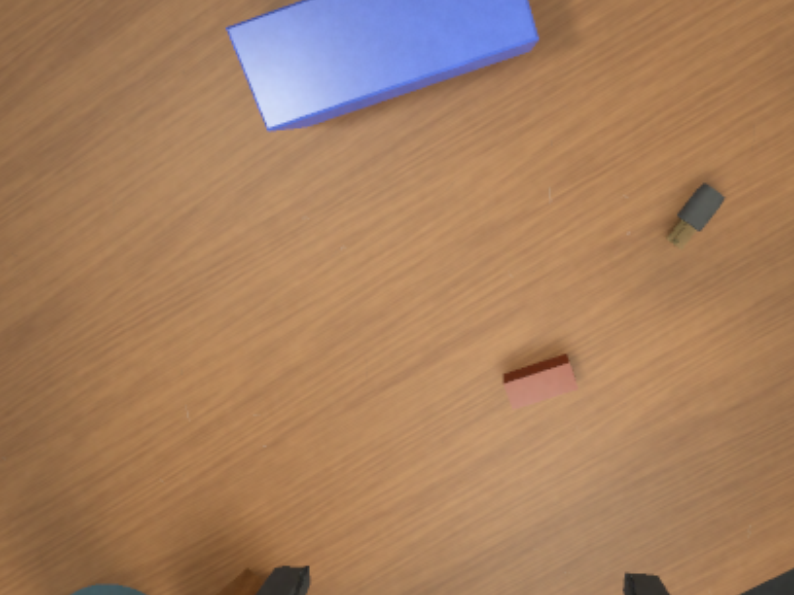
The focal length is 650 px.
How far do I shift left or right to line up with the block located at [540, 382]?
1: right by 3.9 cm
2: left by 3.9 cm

1: right by 3.9 cm

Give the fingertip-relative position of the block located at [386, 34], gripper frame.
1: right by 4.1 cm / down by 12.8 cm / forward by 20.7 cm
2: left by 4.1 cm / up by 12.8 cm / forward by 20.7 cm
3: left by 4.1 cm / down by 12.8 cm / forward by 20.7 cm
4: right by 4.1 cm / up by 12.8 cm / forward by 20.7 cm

2: left by 4.1 cm / up by 12.8 cm / forward by 20.7 cm

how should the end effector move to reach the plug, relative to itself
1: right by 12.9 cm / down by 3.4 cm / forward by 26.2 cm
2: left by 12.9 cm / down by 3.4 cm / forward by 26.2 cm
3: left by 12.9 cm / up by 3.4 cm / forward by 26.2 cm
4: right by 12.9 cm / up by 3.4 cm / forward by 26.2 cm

4: right by 12.9 cm / up by 3.4 cm / forward by 26.2 cm

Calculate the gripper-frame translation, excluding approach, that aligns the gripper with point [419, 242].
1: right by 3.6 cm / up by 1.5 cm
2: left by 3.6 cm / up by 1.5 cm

2: left by 3.6 cm / up by 1.5 cm

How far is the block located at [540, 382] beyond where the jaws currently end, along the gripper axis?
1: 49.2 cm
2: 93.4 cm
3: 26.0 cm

3: 26.0 cm

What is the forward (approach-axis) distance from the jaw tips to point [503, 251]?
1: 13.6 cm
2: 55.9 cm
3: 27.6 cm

3: 27.6 cm

